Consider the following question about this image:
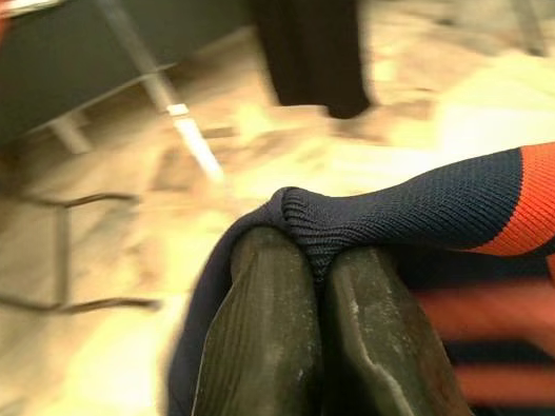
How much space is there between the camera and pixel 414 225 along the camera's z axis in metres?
0.072

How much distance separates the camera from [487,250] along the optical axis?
0.076 metres

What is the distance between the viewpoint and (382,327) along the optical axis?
56 millimetres

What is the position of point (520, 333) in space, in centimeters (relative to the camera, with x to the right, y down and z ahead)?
(5.0, 2.6, 8.8)

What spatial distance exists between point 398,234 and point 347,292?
0.63 inches

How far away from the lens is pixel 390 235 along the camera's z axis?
0.072m

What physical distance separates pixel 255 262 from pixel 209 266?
0.113 feet

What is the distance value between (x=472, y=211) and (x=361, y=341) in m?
0.031

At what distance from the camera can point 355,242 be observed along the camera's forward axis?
72mm

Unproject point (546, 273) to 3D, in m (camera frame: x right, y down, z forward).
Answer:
(0.053, 0.013, 0.085)

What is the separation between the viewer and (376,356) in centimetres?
5.3

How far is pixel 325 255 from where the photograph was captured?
7.2 centimetres

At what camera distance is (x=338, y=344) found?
5.8cm

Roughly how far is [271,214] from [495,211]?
0.038m

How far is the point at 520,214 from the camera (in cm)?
7.0

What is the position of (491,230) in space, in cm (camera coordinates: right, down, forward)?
(3.6, 0.4, 7.1)

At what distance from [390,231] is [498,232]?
1.8cm
